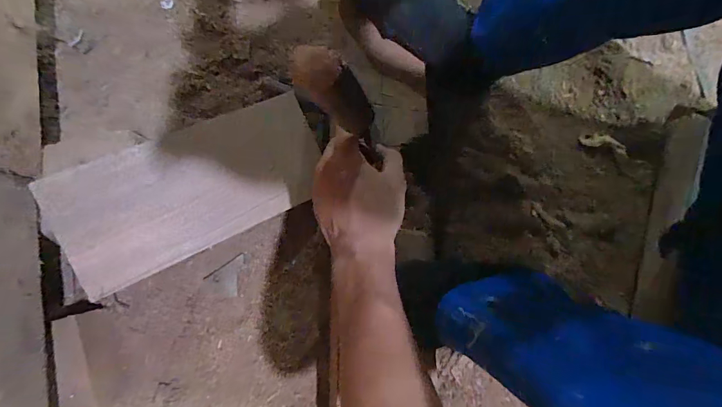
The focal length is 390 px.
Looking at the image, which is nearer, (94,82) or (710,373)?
(710,373)

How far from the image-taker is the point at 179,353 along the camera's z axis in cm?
50.1

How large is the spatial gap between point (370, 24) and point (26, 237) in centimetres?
47.2

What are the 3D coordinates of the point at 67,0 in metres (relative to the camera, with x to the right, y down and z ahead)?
(-0.464, -0.320, 0.616)

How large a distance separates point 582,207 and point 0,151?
0.713 metres

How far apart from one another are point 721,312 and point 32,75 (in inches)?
30.83

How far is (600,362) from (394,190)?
7.20 inches

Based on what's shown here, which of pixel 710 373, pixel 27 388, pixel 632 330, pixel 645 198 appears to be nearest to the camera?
pixel 710 373

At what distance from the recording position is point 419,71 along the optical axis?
1.632ft

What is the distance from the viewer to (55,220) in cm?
39.5

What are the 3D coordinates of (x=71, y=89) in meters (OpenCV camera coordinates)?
(-0.429, -0.169, 0.578)

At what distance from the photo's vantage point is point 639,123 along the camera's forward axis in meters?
0.553

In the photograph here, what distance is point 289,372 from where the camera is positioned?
19.53 inches

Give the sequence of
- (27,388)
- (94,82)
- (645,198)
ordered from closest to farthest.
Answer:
(27,388) → (645,198) → (94,82)

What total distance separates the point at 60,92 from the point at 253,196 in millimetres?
370

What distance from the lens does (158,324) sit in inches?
19.89

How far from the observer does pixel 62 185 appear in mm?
400

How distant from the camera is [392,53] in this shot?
49.3 centimetres

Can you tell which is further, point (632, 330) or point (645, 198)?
point (645, 198)

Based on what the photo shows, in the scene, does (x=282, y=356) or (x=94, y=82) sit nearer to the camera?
(x=282, y=356)

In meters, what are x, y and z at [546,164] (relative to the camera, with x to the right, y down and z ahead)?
(0.259, -0.054, 0.544)

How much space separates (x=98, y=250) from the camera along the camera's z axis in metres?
0.407

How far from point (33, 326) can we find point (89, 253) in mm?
118
